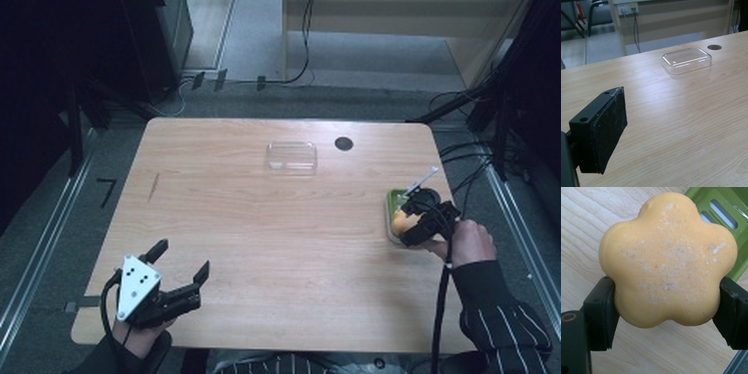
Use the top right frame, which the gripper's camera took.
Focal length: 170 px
Give the depth of the spot at pixel <728, 49> relative to the camera. Round it.
Roughly 59 cm.

From the camera, how far is the spot at pixel <596, 32>? Round it.
The camera is 315 cm from the spot at pixel <596, 32>.

Say which is more distant from the camera: the spot at pixel <700, 101> or the spot at pixel <675, 57>.
The spot at pixel <675, 57> lies farther out.

How much distance separates the camera from the spot at pixel <625, 24>? Round it.
It's 138 cm away.

Does the spot at pixel <664, 104> fall at a range of less than 20 cm from the camera? Answer yes or no.
no

What distance separates the spot at pixel <658, 63> from the camera? Round it.
It's about 57 cm away.

distance the spot at pixel <700, 101> and the spot at pixel <675, 57>
Round it.
It's about 24 cm.

How far is the spot at pixel <664, 104> away from the spot at pixel <658, 63>? Round it.
Around 21 cm.

